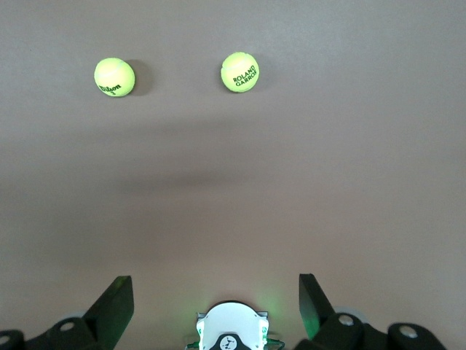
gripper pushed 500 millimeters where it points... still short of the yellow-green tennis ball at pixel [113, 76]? No.
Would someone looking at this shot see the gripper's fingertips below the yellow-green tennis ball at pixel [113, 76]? Yes.
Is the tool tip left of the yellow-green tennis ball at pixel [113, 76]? No.
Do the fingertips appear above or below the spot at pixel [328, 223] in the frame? The fingertips appear below the spot at pixel [328, 223] in the frame.
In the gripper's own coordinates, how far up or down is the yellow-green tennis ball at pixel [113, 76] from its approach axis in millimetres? 194 millimeters up in the tool frame.
